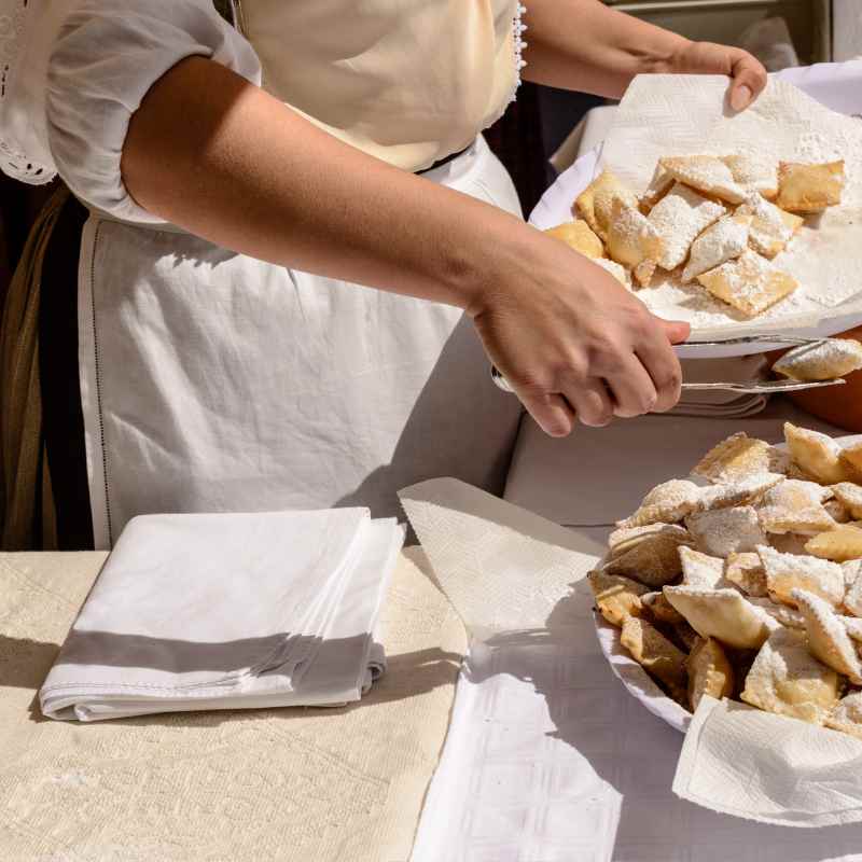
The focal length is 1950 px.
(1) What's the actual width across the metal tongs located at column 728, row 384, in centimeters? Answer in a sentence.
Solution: A grasp on the metal tongs located at column 728, row 384 requires a jaw opening of about 3.0 centimeters.
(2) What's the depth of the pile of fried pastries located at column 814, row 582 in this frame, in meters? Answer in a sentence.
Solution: From where the picture was taken, the pile of fried pastries located at column 814, row 582 is about 1.047 meters away.
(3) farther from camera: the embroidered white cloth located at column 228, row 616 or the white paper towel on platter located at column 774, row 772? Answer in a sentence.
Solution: Of the two, the embroidered white cloth located at column 228, row 616 and the white paper towel on platter located at column 774, row 772, the farther is the embroidered white cloth.
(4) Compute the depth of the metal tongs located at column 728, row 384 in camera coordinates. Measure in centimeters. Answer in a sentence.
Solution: The distance between the lens and the metal tongs located at column 728, row 384 is 119.7 centimeters.
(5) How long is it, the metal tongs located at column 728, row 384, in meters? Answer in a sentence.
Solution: At full length, the metal tongs located at column 728, row 384 measures close to 0.212 meters.
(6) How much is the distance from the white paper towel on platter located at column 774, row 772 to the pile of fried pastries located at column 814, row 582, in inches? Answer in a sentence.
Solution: Measured point to point, the white paper towel on platter located at column 774, row 772 and the pile of fried pastries located at column 814, row 582 are 4.5 inches apart.
